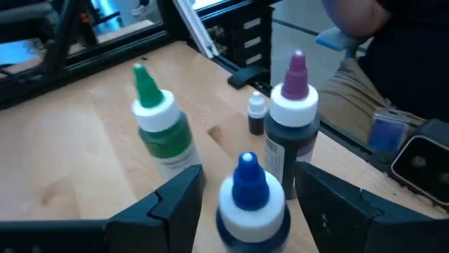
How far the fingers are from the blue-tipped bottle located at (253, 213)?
1.1 inches
